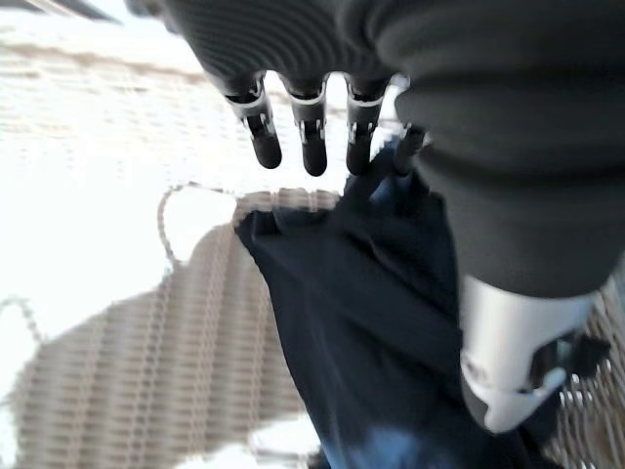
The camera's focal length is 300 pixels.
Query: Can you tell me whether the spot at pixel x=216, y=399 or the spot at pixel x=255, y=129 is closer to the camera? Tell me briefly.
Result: I'd say the spot at pixel x=255, y=129.
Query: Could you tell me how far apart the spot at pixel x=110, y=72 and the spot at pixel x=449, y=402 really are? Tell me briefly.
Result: approx 23.5 cm
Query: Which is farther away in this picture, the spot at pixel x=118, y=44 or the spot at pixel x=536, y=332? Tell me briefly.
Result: The spot at pixel x=118, y=44 is more distant.
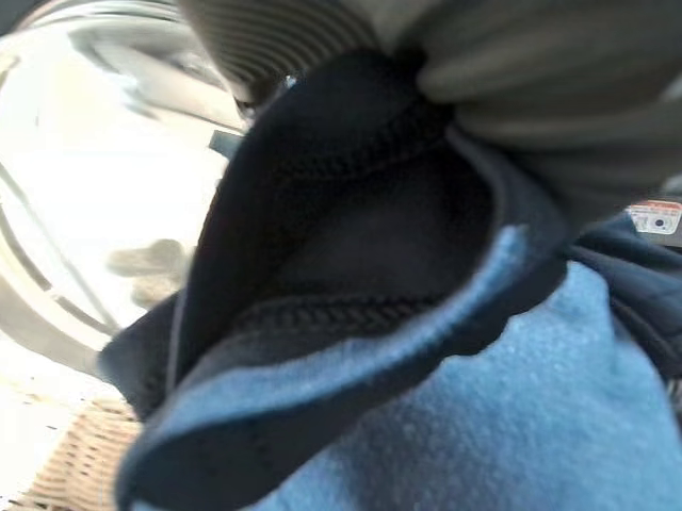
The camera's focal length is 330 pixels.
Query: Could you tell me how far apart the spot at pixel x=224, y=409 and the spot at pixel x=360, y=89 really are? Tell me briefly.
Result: approx 6.1 cm
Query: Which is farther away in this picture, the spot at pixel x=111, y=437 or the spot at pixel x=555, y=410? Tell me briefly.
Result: The spot at pixel x=111, y=437 is more distant.
